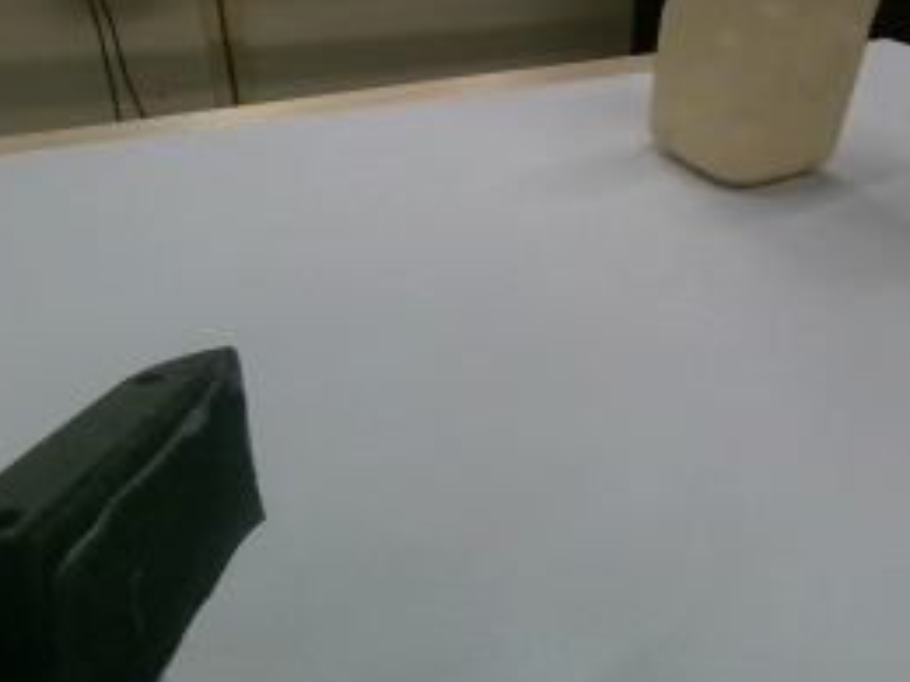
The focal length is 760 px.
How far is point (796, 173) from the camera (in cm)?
39.4
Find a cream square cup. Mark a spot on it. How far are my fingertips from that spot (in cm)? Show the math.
Where the fingertips would meet: pixel (597, 376), depth ≈ 11.4 cm
Cream square cup: pixel (771, 1), depth ≈ 33.0 cm
Ahead = object depth - fingertip depth = 33.0 - 11.4 = 21.6 cm
Right of the fingertips ≈ 9.5 cm
Down from the fingertips ≈ -14.9 cm
Distance = √(ahead² + right² + down²) = √(21.6² + 9.5² + (-14.9)²) = 27.9 cm
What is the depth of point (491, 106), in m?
0.47
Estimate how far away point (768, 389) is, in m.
0.25
